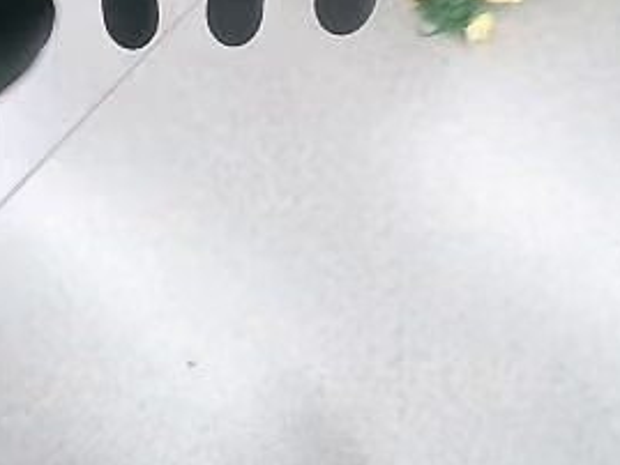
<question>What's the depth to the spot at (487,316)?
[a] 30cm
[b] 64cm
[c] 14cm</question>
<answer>b</answer>
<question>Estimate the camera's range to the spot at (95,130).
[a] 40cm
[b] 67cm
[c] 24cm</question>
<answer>b</answer>
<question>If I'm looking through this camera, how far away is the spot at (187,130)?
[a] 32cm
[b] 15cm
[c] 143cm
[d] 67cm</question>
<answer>d</answer>
